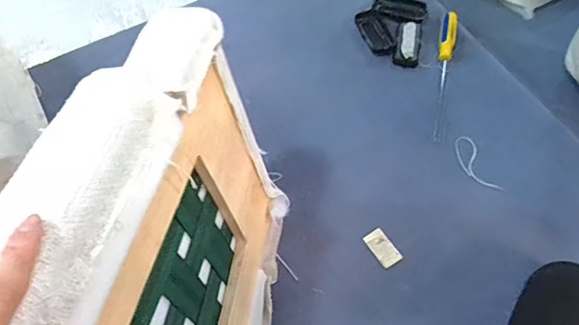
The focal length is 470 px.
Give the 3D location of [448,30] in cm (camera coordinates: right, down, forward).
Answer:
(32.5, -26.9, 96.4)

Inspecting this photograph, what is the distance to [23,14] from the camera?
1279 millimetres

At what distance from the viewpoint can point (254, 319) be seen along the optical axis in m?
0.667

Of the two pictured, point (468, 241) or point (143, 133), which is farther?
point (468, 241)

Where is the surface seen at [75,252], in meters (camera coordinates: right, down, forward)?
(-0.137, 0.058, 0.303)

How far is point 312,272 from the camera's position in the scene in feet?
2.491

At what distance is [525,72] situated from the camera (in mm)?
957

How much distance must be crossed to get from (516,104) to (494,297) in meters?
0.380

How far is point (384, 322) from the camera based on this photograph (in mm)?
716

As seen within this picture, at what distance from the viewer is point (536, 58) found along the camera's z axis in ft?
3.109

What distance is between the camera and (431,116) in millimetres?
879

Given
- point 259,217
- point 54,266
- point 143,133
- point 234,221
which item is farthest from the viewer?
point 259,217

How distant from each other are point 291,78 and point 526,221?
1.652ft

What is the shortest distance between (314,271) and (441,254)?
20.1cm

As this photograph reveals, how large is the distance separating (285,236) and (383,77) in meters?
0.373

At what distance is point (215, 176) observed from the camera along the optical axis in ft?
1.735

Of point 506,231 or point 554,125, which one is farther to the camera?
point 554,125

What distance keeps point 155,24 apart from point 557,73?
30.53 inches

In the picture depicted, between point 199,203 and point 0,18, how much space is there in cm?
108.1

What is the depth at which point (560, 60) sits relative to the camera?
901 millimetres

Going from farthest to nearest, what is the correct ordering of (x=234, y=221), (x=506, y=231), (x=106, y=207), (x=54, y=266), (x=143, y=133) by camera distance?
(x=506, y=231)
(x=234, y=221)
(x=143, y=133)
(x=106, y=207)
(x=54, y=266)

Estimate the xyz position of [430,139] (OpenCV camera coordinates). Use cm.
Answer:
(25.9, -4.2, 87.1)

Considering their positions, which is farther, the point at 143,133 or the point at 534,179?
the point at 534,179
